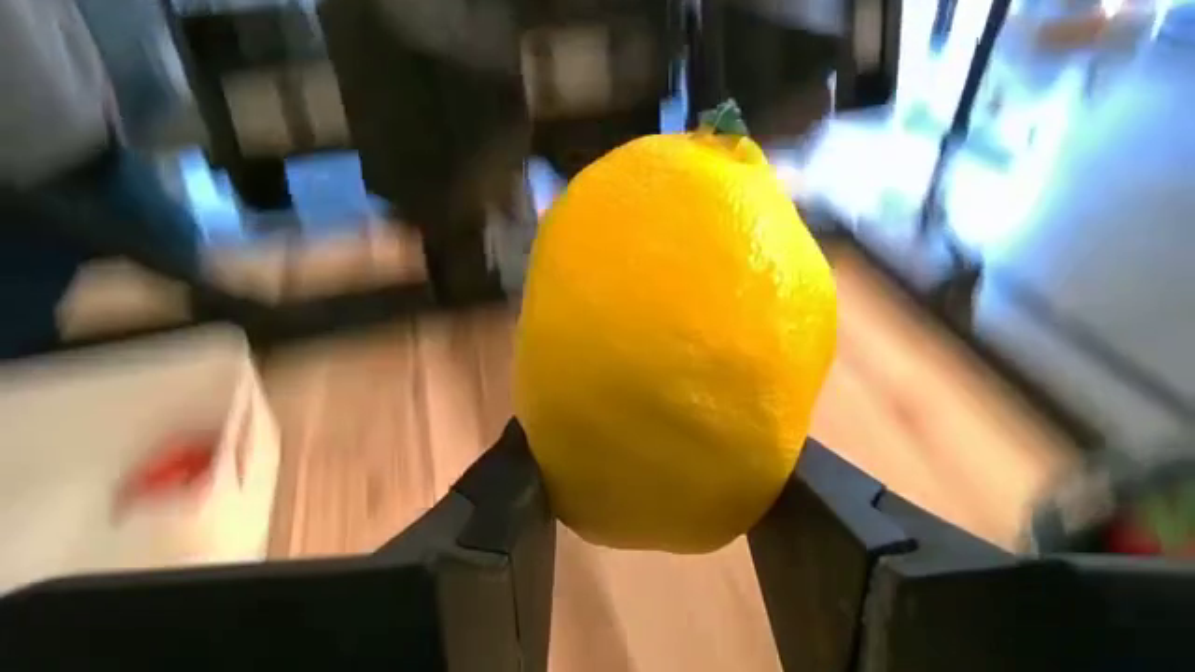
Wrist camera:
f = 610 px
Q: Tell me how wide the lemon is. Answer in millimetres.
A: 43
Q: Estimate the distance from the camera to the lemon. Answer in millimetres.
A: 74
Q: Compute the depth of the white basket in camera coordinates. Answer in millimetres.
A: 374
